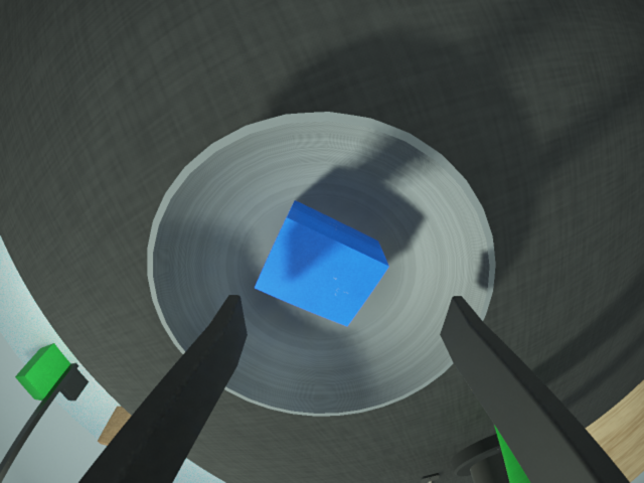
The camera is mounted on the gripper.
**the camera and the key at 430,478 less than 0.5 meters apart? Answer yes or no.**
Yes.

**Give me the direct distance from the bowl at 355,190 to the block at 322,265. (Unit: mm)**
35

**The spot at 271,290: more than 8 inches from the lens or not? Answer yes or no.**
No.

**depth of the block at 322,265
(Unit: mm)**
105

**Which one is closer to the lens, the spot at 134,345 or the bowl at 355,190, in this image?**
bowl at 355,190

